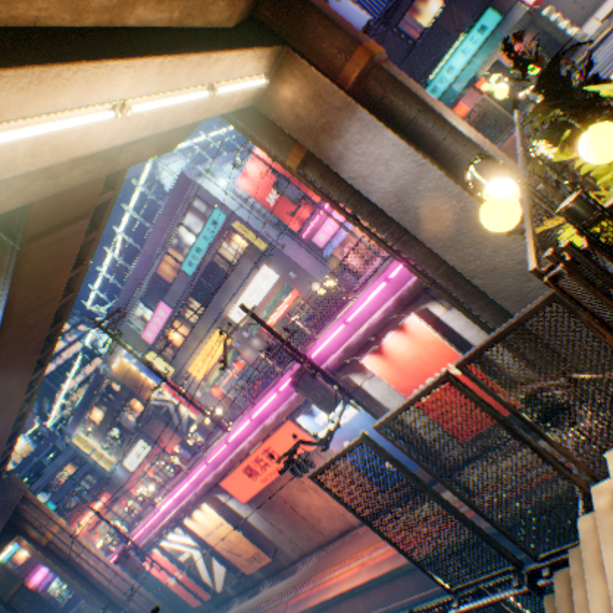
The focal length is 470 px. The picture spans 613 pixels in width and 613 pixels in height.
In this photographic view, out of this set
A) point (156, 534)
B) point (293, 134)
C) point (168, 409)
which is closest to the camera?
point (293, 134)

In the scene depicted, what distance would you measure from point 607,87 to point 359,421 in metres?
14.8

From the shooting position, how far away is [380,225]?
461 inches

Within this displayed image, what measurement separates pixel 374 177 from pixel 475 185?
2.23 meters

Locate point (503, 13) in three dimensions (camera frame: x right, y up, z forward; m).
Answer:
(8.17, 12.21, 19.28)

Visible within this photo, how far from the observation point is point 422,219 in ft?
35.6

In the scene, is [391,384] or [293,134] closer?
[293,134]

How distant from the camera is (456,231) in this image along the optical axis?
10.7m

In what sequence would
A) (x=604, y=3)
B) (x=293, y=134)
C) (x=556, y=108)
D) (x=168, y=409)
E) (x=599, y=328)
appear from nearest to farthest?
1. (x=599, y=328)
2. (x=556, y=108)
3. (x=293, y=134)
4. (x=604, y=3)
5. (x=168, y=409)

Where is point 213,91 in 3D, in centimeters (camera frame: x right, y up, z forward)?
(-169, 391, 829)

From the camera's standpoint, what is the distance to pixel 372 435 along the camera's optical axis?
17487 millimetres

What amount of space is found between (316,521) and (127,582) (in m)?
15.7

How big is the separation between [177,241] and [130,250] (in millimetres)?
37936

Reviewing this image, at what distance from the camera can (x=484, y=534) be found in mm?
5570

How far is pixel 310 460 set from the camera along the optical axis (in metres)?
12.9

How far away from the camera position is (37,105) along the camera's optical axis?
497cm

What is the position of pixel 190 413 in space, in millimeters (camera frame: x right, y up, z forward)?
(-10775, -9768, 43560)

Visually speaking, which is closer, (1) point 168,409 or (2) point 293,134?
(2) point 293,134

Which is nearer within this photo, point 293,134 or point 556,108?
point 556,108

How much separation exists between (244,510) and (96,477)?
48904 mm

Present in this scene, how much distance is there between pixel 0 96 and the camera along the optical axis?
4467 mm

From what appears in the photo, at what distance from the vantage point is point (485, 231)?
10496 millimetres

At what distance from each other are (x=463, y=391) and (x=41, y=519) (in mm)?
32373
